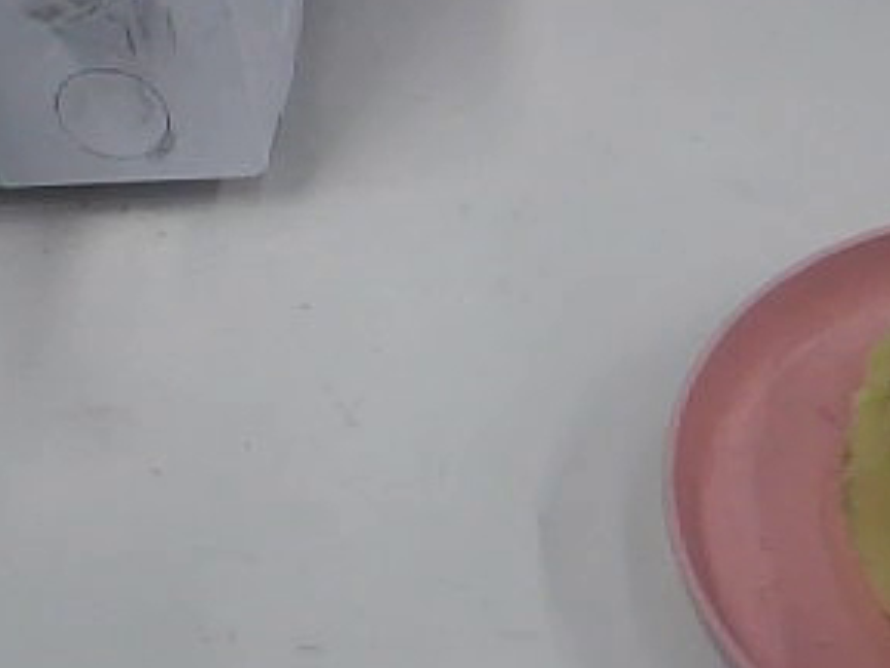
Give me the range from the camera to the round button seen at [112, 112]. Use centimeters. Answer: 49.8 cm
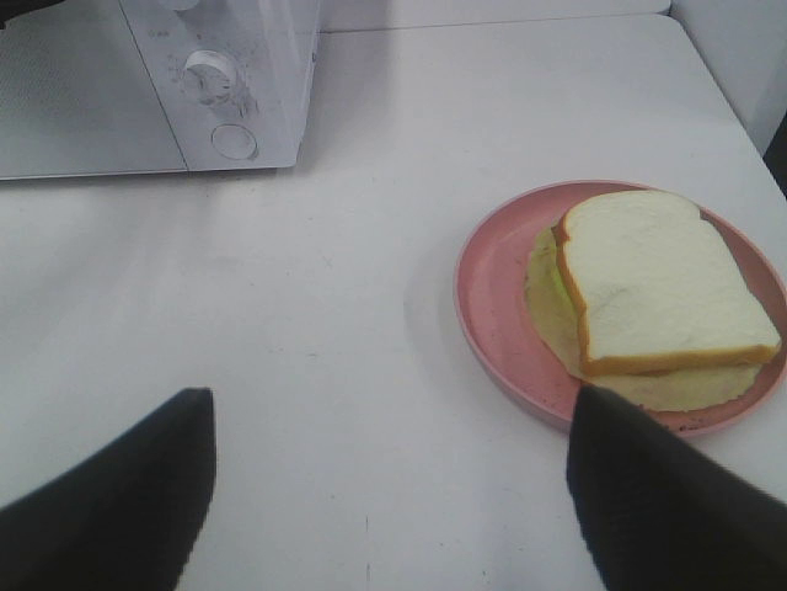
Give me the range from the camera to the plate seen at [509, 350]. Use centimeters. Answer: 40.5 cm
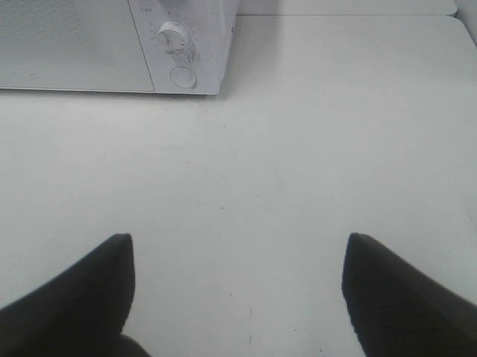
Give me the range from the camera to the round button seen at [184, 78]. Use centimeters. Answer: 50.5 cm
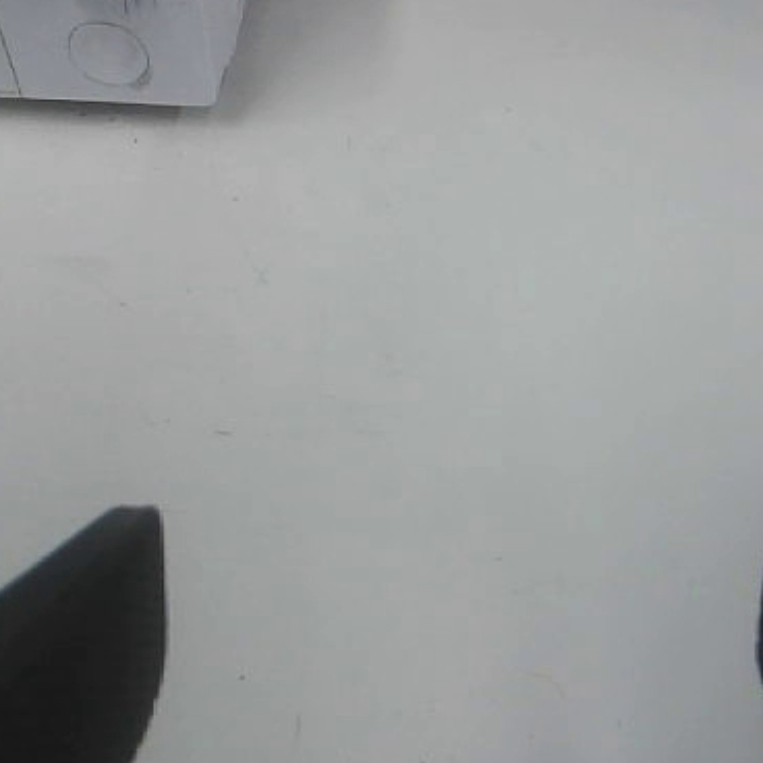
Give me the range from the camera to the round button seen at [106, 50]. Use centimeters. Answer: 48.2 cm
